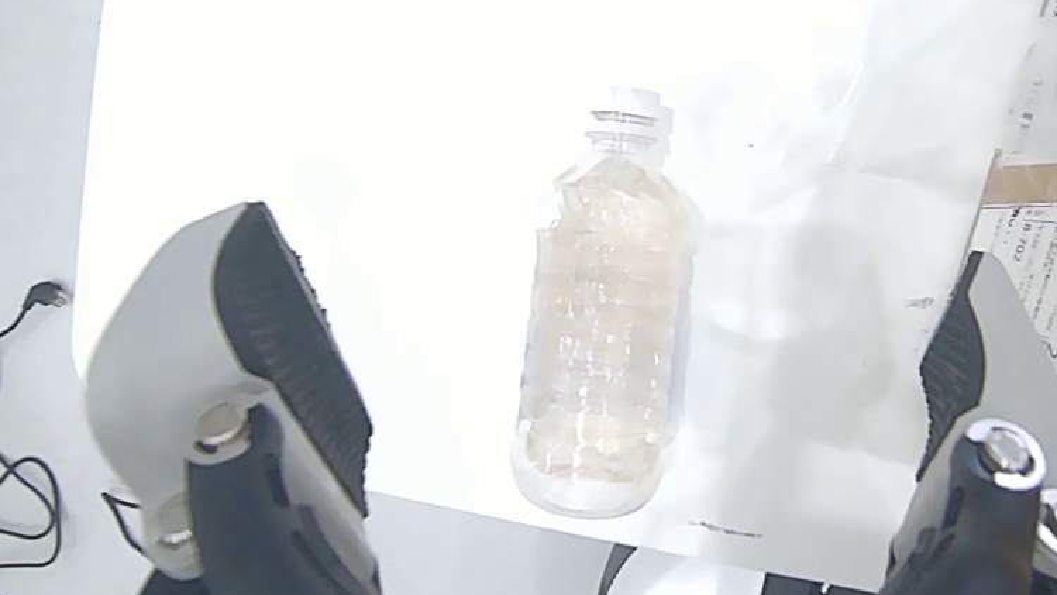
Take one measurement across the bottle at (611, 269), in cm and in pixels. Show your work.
Actual size ≈ 19.0 cm
Opposite edges: (583, 517), (633, 90)
Size in pixels = √((633 − 583)² + (517 − 90)²) = 430 px
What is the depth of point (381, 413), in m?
0.34
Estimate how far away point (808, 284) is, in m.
0.33
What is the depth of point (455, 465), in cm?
34.3
